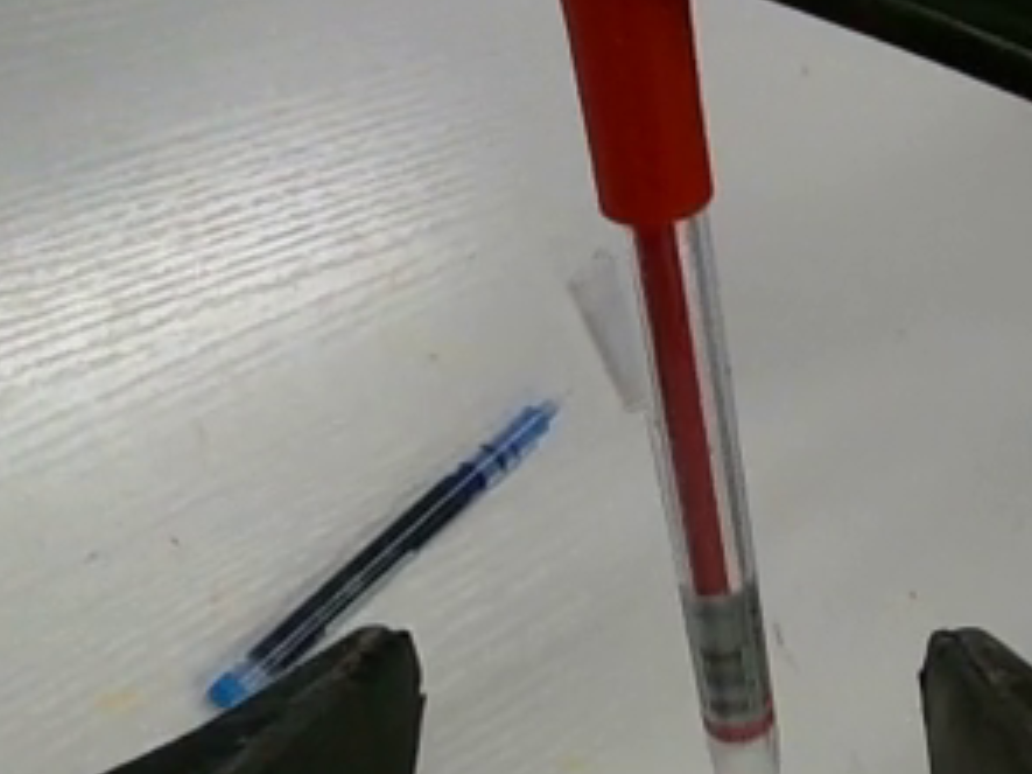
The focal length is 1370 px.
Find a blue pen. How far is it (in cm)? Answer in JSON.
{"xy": [390, 555], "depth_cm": 33.6}
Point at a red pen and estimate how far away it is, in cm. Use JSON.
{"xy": [680, 397], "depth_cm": 13.3}
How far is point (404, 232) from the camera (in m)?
0.362
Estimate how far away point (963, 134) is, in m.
0.489
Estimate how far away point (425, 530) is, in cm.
34.2
